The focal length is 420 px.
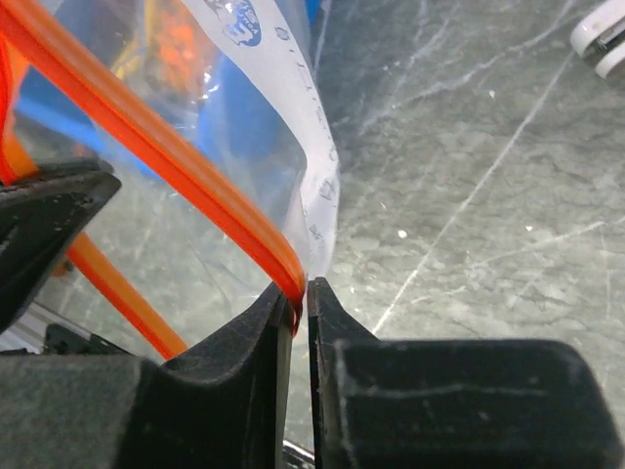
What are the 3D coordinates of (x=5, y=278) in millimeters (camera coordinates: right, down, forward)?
(-124, 18, 171)

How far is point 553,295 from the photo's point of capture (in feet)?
1.015

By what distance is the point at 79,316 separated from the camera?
0.569 metres

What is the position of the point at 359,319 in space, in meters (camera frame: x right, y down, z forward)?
(0.043, 0.077, 0.381)

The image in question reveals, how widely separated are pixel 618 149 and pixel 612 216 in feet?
0.154

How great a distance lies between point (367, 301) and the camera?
1.238 feet

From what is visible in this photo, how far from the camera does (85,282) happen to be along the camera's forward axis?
22.20 inches

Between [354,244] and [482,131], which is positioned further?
[354,244]

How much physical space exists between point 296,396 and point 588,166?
1.040 feet

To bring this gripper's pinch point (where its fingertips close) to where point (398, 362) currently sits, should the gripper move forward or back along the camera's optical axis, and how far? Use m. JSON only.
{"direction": "back", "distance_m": 0.115}

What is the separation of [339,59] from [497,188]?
18.4 centimetres

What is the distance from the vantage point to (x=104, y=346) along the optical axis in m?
0.542

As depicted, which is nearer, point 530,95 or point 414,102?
point 530,95

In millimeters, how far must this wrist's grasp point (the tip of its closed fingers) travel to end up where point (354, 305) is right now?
242

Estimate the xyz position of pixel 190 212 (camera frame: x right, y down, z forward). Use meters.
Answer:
(-0.136, -0.025, 0.475)

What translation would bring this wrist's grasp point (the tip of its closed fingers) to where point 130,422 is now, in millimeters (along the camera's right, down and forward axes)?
(-11, -2, -113)

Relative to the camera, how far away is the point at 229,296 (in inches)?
17.68

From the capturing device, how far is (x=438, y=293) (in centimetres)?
34.8

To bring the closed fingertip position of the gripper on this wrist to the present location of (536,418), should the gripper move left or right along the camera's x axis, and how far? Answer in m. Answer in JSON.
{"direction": "right", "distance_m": 0.021}

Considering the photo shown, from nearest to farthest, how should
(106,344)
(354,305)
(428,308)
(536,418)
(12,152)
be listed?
1. (536,418)
2. (12,152)
3. (428,308)
4. (354,305)
5. (106,344)

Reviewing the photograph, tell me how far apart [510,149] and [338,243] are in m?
0.162

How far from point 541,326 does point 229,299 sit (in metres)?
0.292

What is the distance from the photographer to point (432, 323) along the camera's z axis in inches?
13.80

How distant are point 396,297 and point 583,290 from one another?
0.138 metres

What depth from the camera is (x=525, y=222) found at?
0.318m

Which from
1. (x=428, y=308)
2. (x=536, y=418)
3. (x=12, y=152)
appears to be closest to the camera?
(x=536, y=418)

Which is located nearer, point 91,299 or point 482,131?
point 482,131
